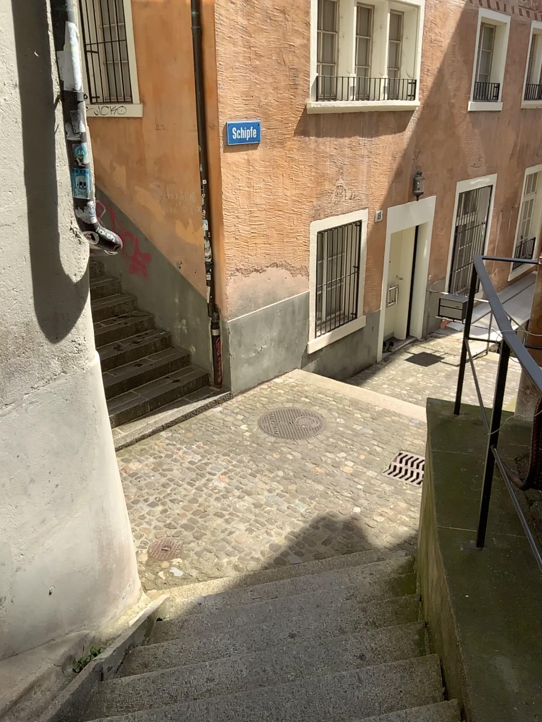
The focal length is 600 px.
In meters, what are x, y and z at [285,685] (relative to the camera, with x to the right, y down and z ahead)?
(0.05, 1.25, 2.29)

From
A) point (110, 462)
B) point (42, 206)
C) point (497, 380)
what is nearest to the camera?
point (42, 206)

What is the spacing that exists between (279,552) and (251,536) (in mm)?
429

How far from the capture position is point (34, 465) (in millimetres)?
2355

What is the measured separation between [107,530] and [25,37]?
2.08m

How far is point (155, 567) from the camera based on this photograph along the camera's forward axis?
4199mm

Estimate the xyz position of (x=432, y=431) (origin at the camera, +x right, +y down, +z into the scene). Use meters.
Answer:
(0.87, 0.39, 3.26)

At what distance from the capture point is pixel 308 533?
4758 millimetres

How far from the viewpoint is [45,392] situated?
2.35m

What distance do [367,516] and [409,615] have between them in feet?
6.86

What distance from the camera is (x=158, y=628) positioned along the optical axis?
3.18 meters

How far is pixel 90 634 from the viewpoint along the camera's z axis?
9.30ft

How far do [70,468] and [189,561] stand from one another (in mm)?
2021

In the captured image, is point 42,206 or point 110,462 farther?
point 110,462

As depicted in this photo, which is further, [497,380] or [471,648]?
[497,380]

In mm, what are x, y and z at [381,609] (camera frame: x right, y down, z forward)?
(533, 1226, 2945)

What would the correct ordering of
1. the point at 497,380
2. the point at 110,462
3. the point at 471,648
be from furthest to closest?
the point at 110,462
the point at 497,380
the point at 471,648

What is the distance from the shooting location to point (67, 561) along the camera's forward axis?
2.62 metres

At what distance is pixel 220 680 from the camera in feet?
8.12

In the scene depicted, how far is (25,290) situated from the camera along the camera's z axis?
7.04 feet

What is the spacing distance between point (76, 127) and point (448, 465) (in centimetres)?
220

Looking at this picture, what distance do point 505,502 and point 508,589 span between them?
545 mm
